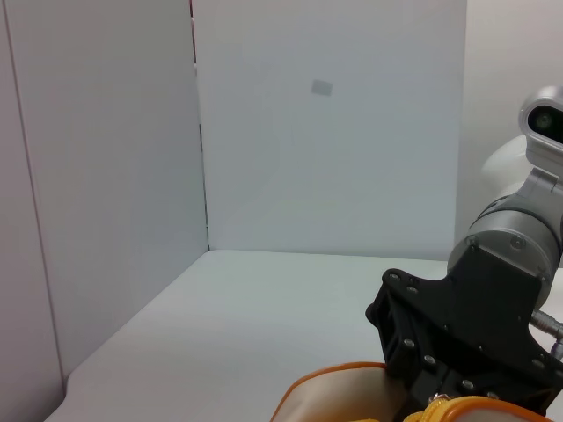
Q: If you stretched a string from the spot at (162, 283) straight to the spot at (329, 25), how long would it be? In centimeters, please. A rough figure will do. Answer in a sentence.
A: The distance of the spot at (162, 283) from the spot at (329, 25) is about 44 centimeters.
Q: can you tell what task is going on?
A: No clear task is visible, just robot hardware over an empty white surface.
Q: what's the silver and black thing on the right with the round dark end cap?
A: It looks like part of a robot arm or its gripper mount.
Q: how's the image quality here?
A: Evenly lit, slightly soft
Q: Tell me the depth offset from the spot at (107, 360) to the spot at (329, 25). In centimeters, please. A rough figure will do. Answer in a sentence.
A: The camera's distance to the spot at (329, 25) is greater than its distance to the spot at (107, 360) by 22 centimeters.
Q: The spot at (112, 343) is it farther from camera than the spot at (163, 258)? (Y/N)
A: N
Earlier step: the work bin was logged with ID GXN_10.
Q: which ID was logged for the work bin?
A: The work bin was logged as GXN_10.
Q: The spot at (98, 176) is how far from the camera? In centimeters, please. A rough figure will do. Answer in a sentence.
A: Looking through the camera, the spot at (98, 176) is about 60 centimeters away.
